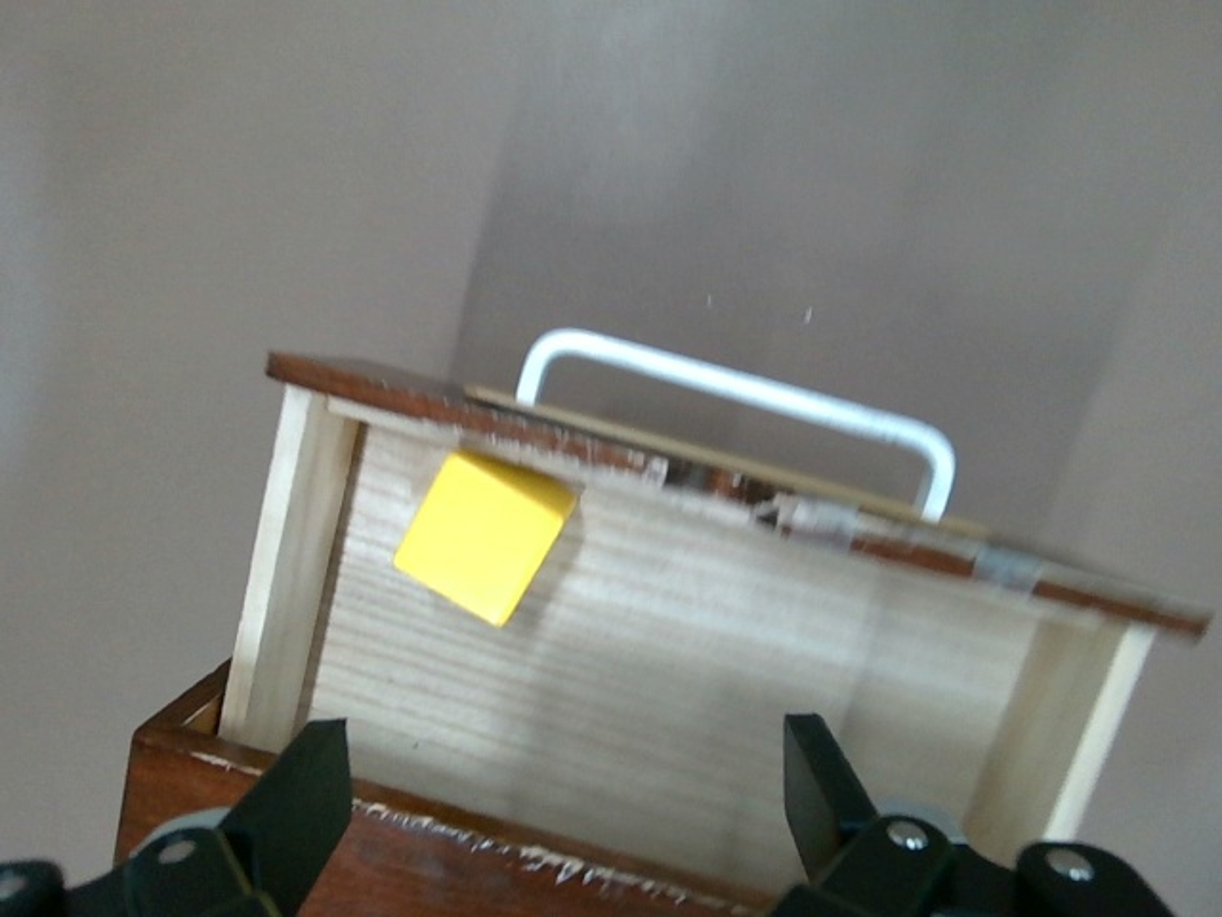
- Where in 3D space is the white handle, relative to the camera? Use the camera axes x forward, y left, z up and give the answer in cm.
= (27.6, -8.8, 1.6)
